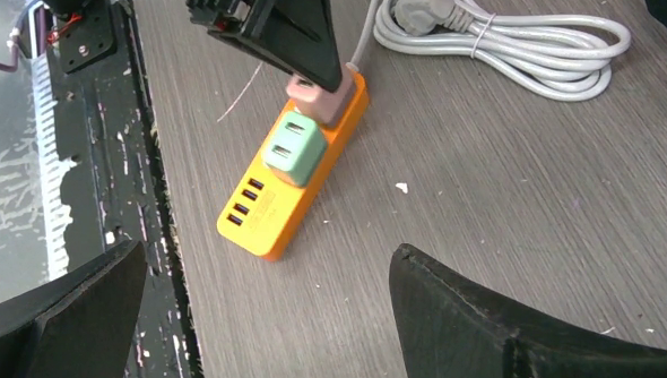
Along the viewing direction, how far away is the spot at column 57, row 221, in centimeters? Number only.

44.7

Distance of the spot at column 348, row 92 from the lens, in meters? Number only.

0.365

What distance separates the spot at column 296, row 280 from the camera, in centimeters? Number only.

37.0

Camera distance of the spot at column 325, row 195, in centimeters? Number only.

38.7

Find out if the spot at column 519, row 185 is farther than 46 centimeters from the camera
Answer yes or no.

No

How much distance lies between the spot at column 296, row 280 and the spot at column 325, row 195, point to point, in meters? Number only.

0.069

